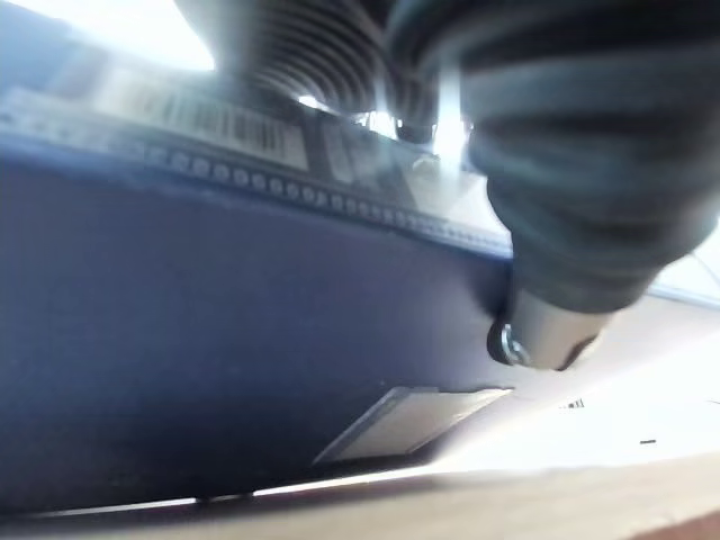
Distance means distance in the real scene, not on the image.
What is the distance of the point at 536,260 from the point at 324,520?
0.094 metres

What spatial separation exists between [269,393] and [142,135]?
6.5cm

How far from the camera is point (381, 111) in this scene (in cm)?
8.2

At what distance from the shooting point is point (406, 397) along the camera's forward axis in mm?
110

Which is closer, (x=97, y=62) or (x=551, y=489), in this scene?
(x=97, y=62)

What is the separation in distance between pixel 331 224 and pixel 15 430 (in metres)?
0.091

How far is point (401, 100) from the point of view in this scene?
7.9 centimetres

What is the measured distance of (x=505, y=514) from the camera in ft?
0.331

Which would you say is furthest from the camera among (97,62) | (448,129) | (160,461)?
(160,461)

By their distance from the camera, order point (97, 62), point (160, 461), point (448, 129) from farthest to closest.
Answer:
point (160, 461), point (448, 129), point (97, 62)

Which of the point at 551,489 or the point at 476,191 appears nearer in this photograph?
the point at 476,191

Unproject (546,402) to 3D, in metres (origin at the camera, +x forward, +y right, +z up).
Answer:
(0.138, 0.070, -0.044)

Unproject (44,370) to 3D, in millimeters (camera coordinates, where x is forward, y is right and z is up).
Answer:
(70, -64, -16)

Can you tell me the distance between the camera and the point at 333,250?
64 mm

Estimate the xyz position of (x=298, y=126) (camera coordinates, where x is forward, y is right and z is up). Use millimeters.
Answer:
(74, -14, 34)

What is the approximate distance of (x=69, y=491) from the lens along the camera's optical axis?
113 millimetres

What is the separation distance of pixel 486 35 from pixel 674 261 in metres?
0.047

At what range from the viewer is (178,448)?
10.6 centimetres

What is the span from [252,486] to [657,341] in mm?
157

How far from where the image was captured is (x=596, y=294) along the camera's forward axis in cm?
6.7

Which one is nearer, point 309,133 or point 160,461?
point 309,133

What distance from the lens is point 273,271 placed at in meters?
0.064

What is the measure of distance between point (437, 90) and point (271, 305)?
52mm
